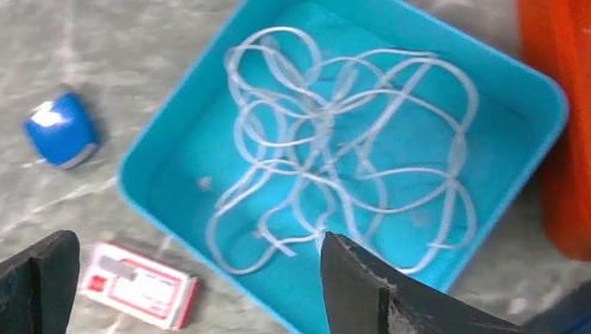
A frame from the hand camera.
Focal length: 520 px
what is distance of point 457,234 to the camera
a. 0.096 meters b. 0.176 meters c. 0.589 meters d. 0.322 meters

d

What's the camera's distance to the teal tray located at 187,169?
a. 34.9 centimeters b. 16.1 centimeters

a

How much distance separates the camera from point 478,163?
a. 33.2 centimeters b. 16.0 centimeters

a

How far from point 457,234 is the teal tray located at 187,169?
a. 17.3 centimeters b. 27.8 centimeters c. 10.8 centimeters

a

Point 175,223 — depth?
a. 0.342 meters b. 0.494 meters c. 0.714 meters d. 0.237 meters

a

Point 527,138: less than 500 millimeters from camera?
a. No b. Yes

b

